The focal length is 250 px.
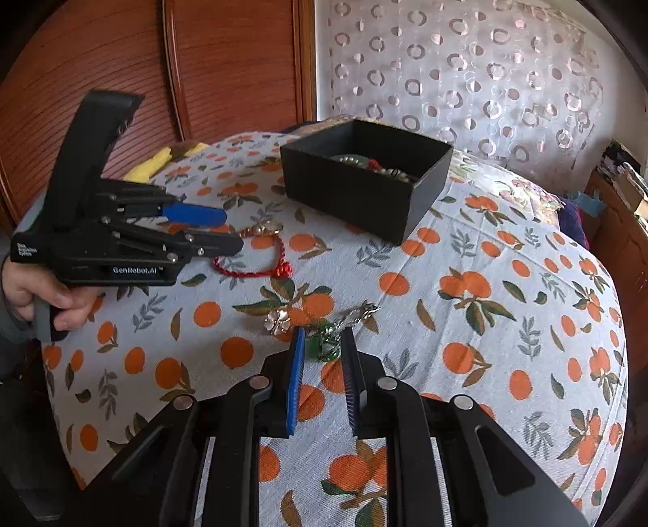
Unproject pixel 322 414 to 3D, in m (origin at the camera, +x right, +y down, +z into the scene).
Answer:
(0.000, 0.072, 0.113)

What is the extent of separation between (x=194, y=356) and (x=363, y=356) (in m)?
0.10

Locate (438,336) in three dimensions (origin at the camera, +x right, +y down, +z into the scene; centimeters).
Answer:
(7.1, 3.9, 13.9)

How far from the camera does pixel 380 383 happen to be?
0.08 m

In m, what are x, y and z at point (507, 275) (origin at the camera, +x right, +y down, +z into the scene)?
(0.156, 0.001, 0.168)

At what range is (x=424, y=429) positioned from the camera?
55mm

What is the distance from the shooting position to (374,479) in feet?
0.29

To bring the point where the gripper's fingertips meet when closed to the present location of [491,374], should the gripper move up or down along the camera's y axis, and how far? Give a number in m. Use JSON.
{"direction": "down", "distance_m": 0.025}

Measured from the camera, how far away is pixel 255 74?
2.682 feet

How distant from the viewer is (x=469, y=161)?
960 mm

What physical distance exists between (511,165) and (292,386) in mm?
2181

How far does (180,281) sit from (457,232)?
24.2 cm

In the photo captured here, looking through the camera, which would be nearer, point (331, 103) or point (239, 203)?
point (239, 203)

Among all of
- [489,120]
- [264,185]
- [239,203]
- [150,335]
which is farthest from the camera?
[489,120]

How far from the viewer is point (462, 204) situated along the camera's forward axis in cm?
23.3

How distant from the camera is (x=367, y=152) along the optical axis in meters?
0.27

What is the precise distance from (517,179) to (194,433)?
1.39 metres

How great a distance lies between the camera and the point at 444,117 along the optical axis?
1.50m

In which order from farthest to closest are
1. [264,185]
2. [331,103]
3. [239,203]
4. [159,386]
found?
[331,103] → [264,185] → [239,203] → [159,386]

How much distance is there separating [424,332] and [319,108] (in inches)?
97.20

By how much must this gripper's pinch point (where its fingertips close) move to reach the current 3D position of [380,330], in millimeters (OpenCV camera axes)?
(33, -2, 15)

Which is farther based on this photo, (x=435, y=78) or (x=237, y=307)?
(x=435, y=78)

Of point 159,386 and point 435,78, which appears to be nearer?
point 159,386

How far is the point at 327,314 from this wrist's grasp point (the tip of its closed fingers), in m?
0.03

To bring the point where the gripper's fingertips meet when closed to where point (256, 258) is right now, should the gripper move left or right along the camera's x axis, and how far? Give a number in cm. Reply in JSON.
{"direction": "left", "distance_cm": 5.3}

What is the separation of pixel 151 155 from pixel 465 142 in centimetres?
204.0

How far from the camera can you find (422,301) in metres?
0.16
